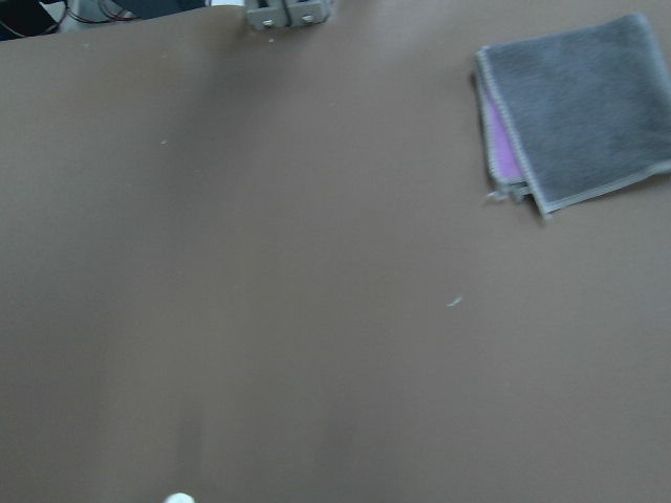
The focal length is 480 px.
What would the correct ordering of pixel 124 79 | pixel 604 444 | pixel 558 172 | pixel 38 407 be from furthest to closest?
1. pixel 124 79
2. pixel 38 407
3. pixel 558 172
4. pixel 604 444

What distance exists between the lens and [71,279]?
37.8cm

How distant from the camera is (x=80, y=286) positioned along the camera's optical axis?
1.228 ft

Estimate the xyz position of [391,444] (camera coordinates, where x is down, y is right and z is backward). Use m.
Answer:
(0.123, 0.034, -0.305)

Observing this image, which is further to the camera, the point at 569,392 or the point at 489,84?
the point at 489,84

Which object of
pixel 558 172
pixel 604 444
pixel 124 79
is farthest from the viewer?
pixel 124 79

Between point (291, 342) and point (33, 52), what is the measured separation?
37.6cm

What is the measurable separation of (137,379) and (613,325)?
321 mm

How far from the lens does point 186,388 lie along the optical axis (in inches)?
13.29

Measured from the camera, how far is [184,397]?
33.6 centimetres

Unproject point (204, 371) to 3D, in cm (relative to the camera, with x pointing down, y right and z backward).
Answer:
(8.5, -9.2, -33.9)

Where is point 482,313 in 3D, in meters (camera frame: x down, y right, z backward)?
(0.042, 0.095, -0.317)

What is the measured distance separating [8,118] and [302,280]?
0.319 m

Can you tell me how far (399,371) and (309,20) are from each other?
29.0 cm

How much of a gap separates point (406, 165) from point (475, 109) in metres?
0.066

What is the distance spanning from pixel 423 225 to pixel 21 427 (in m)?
0.324

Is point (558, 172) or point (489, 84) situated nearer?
point (558, 172)

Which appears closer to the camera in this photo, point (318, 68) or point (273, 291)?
point (273, 291)

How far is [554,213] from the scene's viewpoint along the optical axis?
32.7cm

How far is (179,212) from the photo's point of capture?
37.8 centimetres

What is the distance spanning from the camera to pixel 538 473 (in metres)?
0.286

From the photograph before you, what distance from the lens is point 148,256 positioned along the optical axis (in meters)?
0.371

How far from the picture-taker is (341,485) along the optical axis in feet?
0.995
